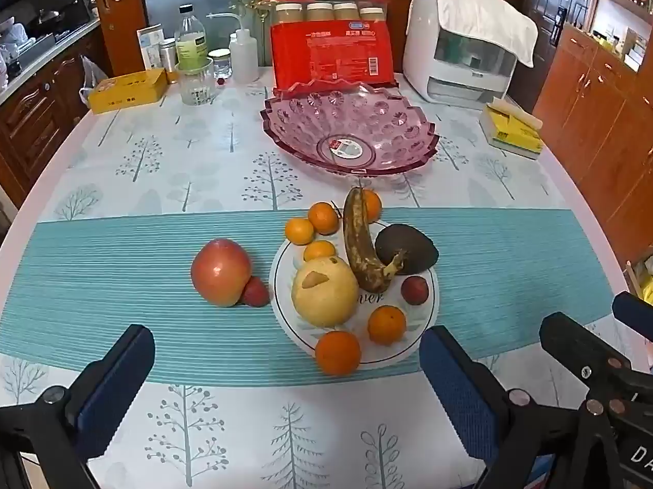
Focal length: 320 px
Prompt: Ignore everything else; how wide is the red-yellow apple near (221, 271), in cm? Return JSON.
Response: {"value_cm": 6.0}

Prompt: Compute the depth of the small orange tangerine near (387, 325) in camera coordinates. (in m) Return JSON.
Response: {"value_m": 0.294}

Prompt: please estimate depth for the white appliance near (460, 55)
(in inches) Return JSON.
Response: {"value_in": 20.8}

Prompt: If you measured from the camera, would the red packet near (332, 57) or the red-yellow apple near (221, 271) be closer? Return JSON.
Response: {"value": "red-yellow apple"}

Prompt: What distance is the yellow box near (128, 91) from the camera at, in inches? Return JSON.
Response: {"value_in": 23.7}

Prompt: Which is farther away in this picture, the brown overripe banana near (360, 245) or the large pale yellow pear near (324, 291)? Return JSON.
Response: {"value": "brown overripe banana"}

